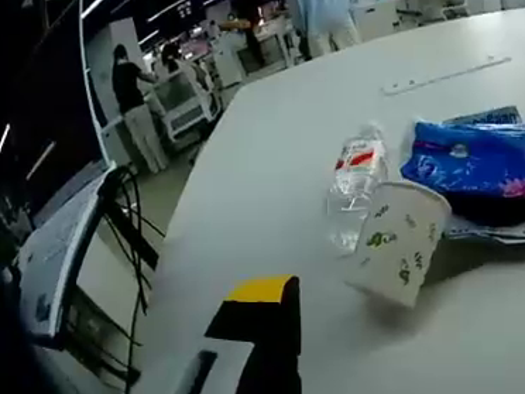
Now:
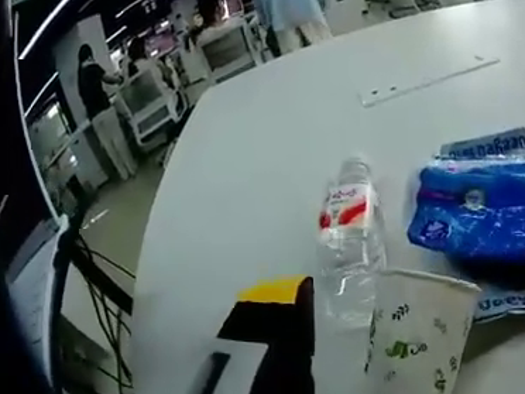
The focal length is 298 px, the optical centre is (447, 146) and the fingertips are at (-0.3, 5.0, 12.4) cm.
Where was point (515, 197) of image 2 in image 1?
[492, 148]
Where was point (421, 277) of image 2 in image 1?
[400, 185]
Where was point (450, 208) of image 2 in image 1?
[438, 155]
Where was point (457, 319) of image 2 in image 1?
[426, 220]
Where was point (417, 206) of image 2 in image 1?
[412, 154]
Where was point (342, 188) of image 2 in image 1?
[356, 143]
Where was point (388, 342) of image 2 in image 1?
[369, 235]
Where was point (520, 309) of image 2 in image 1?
[486, 234]
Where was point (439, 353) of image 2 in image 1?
[407, 245]
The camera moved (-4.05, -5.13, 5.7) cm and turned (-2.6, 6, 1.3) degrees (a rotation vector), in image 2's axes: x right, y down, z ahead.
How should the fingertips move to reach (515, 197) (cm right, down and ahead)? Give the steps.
In image 1: (492, 148)
Lens distortion: small
With the camera's turn undone = (492, 148) rotated by (2.6, -6, -1.3) degrees = (460, 134)
Shift in y = 134 − 197 = -63 px
Pixels from centre = 134 − 146 = -12 px
Depth = (focal length × move down − pixels from centre × move ahead) / shift = (298 × (-5.13) − (-12) × 5.7) / (-63) = (-1528.74 − (-68.4)) / (-63) = -1460.34 / (-63) = 23.2 cm
Right of the camera ≈ 5.5 cm
Down from the camera ≈ 4.0 cm
From the fingertips = (right, down, depth) − fingertips = (5.5, 4.0, 23.2) − (-0.3, 5.0, 12.4) = (5.8, -1.0, 10.8) cm
Between the fingers? no
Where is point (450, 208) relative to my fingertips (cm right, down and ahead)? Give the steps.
In image 1: (438, 155)
Lens distortion: small
With the camera's turn undone = (438, 155) rotated by (2.6, -6, -1.3) degrees = (407, 142)
Shift in y = 142 − 208 = -66 px
Pixels from centre = 142 − 146 = -4 px
Depth = (focal length × move down − pixels from centre × move ahead) / shift = (298 × (-5.13) − (-4) × 5.7) / (-66) = (-1528.74 − (-22.8)) / (-66) = -1505.94 / (-66) = 22.8 cm
Right of the camera = (x − centre x) × depth / focal length = (450 − 447) × 22.8 / 298 = 0.2 cm
Down from the camera = (y − centre y) × depth / focal length = (208 − 146) × 22.8 / 298 = 4.7 cm
From the fingertips = (right, down, depth) − fingertips = (0.2, 4.7, 22.8) − (-0.3, 5.0, 12.4) = (0.5, -0.3, 10.4) cm
Between the fingers? no
